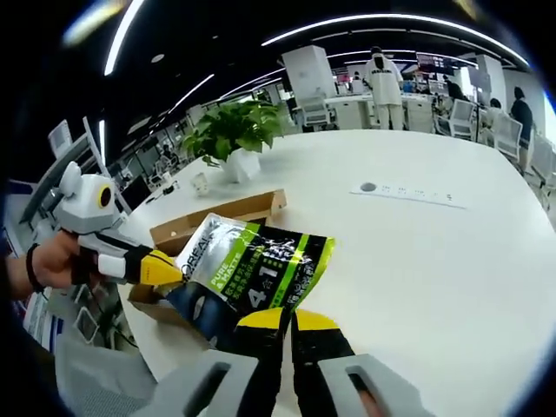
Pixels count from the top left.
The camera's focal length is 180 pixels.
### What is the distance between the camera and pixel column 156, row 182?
396.8 centimetres.

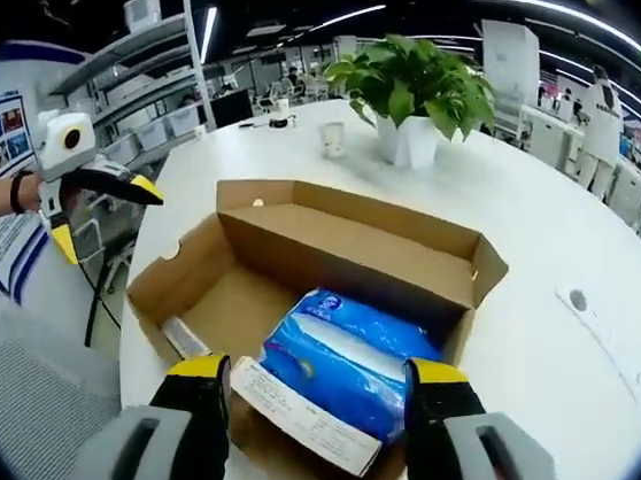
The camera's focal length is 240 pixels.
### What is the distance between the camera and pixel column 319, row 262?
21.7 centimetres.

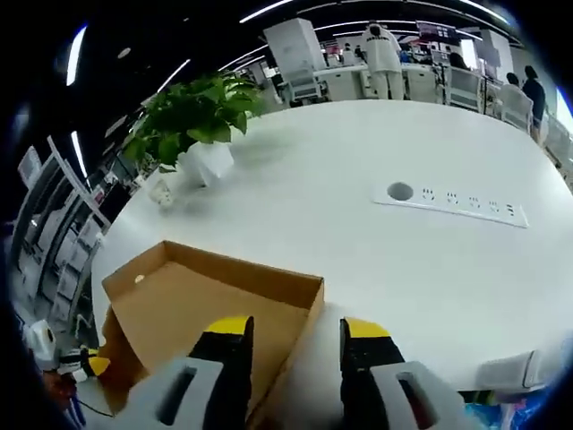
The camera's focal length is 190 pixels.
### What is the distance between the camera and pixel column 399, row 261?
19.1 centimetres.

